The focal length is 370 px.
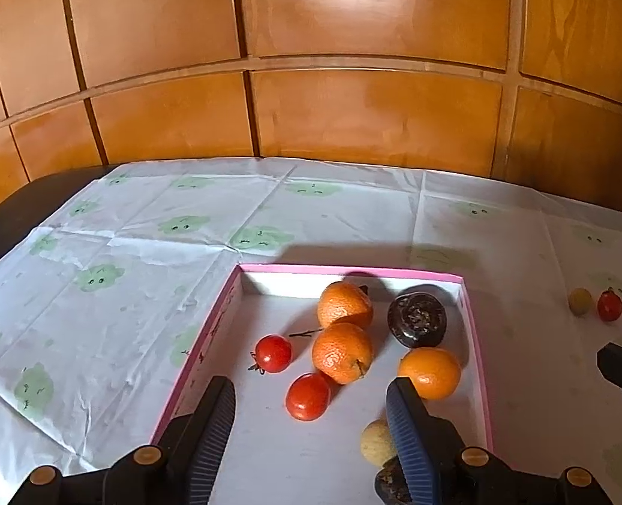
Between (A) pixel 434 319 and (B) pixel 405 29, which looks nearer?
(A) pixel 434 319

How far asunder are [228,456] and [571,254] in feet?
1.30

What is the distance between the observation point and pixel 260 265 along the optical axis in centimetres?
30.1

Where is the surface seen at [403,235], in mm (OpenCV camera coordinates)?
(96, -19, 374)

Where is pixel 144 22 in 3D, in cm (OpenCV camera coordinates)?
(-27.7, -40.0, 49.2)

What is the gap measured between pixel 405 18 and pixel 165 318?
0.46 m

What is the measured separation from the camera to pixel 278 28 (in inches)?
18.11

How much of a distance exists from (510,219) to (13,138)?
1137 millimetres

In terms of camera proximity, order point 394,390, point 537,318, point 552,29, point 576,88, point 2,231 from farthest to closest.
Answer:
point 2,231 → point 576,88 → point 552,29 → point 537,318 → point 394,390

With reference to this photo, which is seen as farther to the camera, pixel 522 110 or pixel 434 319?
pixel 522 110

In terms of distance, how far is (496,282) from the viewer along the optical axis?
31.0 cm

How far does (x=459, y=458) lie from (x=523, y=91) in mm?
505

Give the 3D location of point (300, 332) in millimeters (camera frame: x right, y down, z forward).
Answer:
(-8, 61, 274)

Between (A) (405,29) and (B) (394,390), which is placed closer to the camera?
(B) (394,390)

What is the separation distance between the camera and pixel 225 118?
0.57 m

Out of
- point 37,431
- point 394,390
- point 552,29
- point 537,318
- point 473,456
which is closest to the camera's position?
point 473,456

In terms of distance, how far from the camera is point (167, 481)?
65 millimetres

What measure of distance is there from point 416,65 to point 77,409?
1.766ft

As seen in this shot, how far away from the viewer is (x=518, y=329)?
0.864 ft

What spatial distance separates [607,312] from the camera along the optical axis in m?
0.26

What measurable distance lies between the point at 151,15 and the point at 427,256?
571 millimetres

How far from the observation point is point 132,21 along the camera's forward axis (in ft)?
1.62

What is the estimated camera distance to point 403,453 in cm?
8.9
